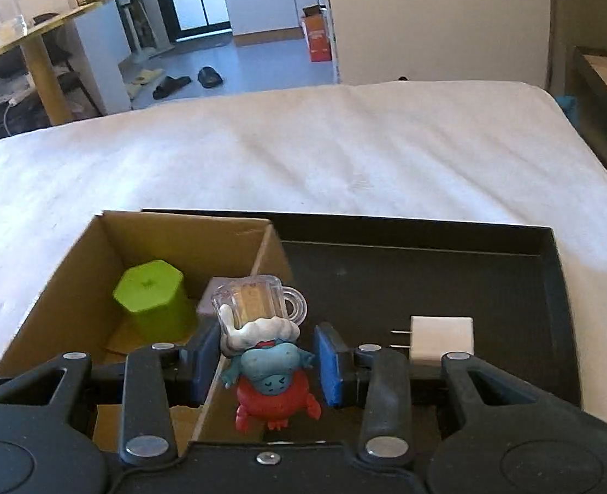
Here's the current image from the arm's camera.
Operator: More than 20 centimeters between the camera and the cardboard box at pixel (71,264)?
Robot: Yes
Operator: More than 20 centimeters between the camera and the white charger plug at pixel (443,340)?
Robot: Yes
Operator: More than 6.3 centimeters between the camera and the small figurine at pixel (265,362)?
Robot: Yes
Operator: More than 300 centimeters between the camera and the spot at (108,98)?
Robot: No
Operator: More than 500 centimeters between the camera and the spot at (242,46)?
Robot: No
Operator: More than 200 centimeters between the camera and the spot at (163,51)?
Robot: Yes
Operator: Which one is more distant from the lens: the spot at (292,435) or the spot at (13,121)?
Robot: It would be the spot at (13,121).
